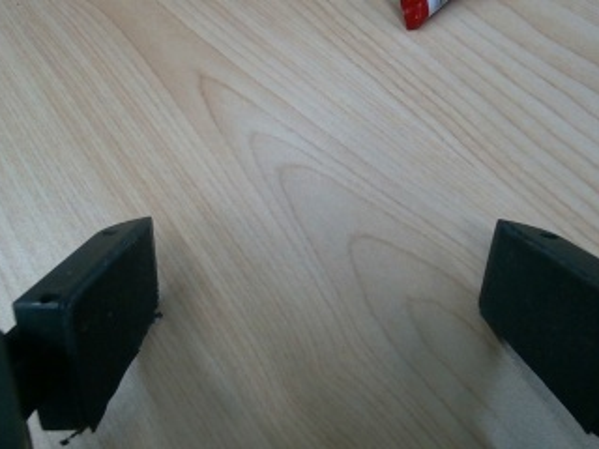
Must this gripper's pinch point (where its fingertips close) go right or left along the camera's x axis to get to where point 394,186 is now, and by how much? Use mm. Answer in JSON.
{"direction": "right", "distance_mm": 24}

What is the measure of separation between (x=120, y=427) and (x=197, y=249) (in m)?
0.046

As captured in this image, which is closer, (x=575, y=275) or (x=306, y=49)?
(x=575, y=275)

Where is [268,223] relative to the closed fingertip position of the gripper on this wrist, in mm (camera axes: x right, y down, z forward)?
(-12, -7, 1)

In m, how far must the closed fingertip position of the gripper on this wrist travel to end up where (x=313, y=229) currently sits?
0.005

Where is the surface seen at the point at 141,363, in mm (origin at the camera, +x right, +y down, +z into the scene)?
(-38, 34, 97)

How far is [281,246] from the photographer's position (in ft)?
0.365

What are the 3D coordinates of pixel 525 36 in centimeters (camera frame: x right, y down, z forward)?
(8.1, -6.8, 15.1)

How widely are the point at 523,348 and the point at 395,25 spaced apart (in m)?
0.121

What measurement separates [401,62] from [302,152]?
0.052 m

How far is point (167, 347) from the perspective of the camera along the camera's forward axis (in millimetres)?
99

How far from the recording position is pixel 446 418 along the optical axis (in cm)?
9.4

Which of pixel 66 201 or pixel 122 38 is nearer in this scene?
pixel 66 201

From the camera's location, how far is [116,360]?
73mm

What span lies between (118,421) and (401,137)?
0.358ft

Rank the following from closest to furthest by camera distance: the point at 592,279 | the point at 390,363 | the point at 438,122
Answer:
the point at 592,279
the point at 390,363
the point at 438,122

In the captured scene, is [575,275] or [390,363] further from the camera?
[390,363]

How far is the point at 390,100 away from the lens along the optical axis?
13.5 cm

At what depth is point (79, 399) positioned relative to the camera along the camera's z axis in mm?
63

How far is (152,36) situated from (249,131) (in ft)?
0.189

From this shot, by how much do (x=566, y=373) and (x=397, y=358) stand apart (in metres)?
0.036

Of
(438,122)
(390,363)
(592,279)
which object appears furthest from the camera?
(438,122)

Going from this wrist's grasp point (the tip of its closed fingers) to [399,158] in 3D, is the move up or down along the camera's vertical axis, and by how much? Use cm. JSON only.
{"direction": "up", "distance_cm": 2.6}

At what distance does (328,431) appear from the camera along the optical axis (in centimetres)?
9.2

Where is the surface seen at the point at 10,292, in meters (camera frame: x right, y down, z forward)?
(-0.076, 0.018, 0.103)

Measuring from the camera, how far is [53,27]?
0.146 meters

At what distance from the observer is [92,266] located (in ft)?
0.225
